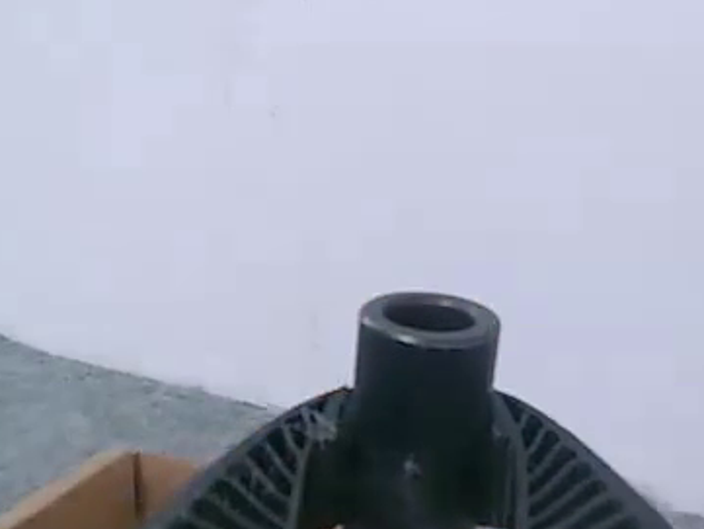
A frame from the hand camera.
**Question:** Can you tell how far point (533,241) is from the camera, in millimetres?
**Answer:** About 391mm

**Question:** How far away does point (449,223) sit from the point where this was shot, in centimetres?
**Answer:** About 40.4cm

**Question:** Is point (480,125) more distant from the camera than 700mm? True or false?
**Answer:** False

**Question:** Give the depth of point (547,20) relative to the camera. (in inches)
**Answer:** About 14.5in

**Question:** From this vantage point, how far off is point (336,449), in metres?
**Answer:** About 0.119m

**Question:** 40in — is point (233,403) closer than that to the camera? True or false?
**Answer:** True

